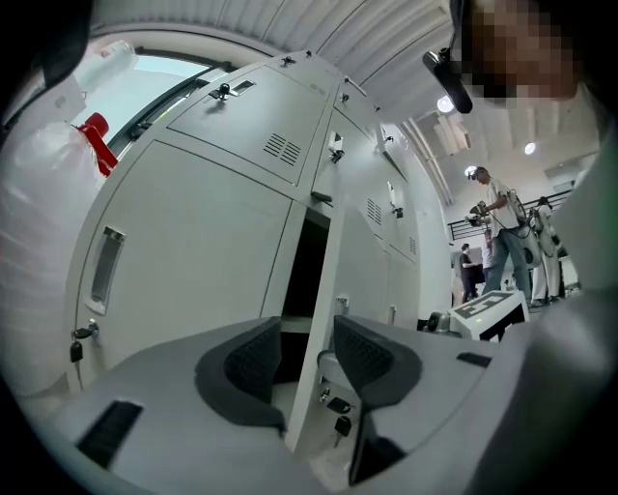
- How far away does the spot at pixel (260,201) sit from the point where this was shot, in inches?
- 8.4 inches.
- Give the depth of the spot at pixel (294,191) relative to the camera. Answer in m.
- Somewhere near 0.250 meters.
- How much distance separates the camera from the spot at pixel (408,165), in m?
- Maybe 0.770 meters.
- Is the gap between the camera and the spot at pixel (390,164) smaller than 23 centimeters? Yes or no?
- No.
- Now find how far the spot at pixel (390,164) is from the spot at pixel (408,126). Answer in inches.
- I get 188.7 inches.
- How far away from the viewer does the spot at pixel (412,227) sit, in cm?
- 55.9 centimeters, roughly.
